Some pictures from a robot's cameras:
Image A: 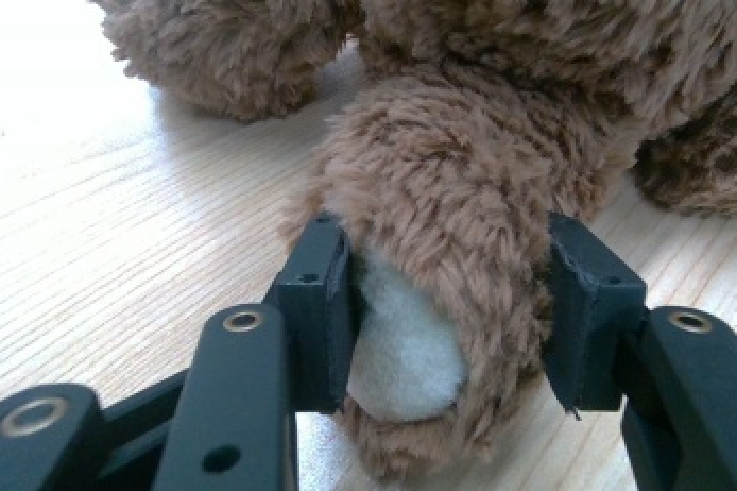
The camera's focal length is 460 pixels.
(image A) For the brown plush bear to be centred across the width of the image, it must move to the left.
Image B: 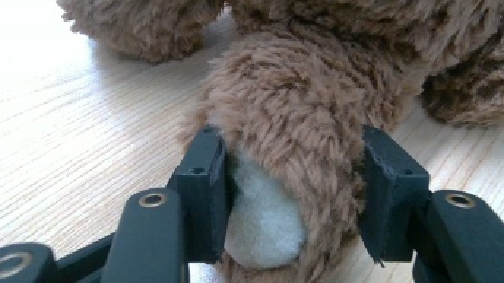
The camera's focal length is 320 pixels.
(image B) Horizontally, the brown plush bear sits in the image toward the right.
